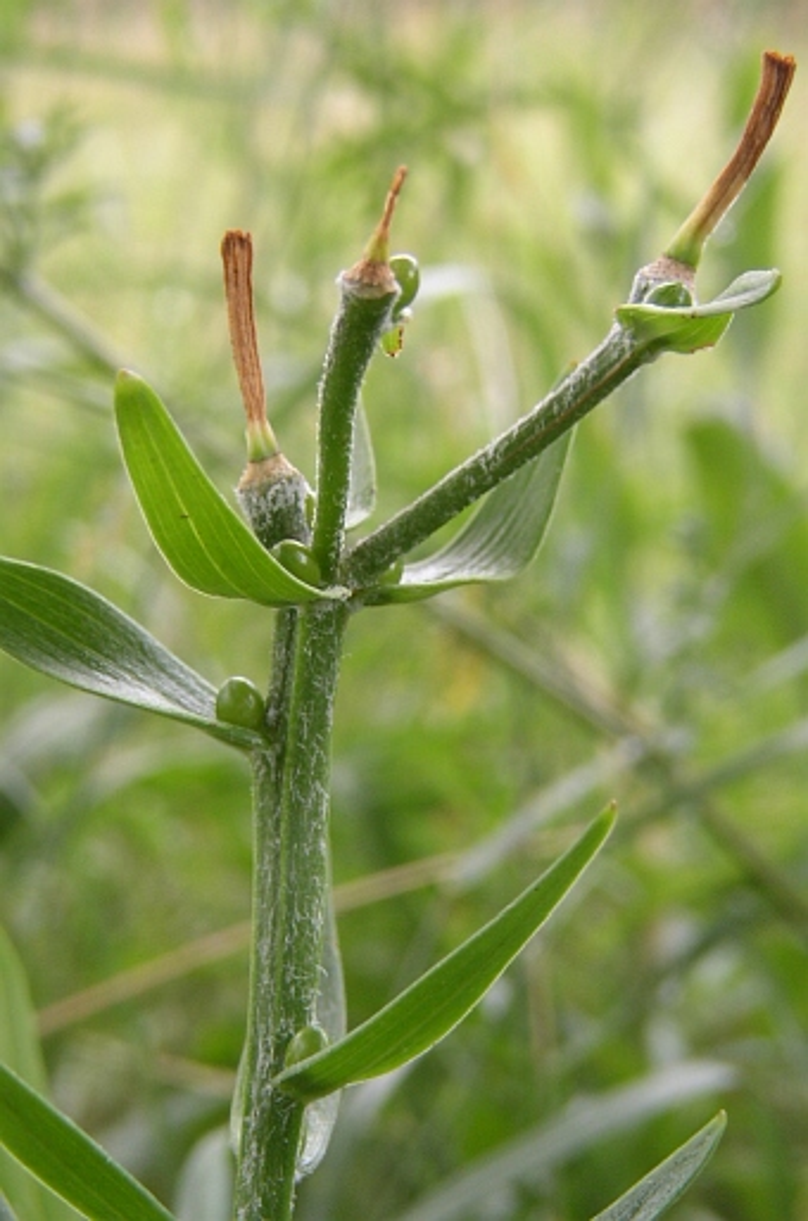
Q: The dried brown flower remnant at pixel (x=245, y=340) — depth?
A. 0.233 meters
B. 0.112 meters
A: A. 0.233 meters
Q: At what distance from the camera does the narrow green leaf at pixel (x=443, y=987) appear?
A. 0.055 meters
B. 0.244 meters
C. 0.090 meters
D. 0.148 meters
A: B. 0.244 meters
